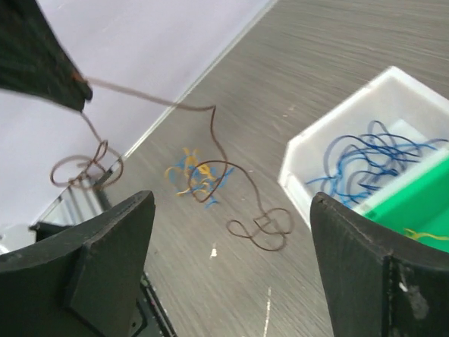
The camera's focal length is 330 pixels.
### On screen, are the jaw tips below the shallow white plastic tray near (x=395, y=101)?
Yes.

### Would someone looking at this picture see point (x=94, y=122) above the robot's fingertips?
Yes.

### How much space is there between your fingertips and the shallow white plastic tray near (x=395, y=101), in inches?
Around 12.0 in.

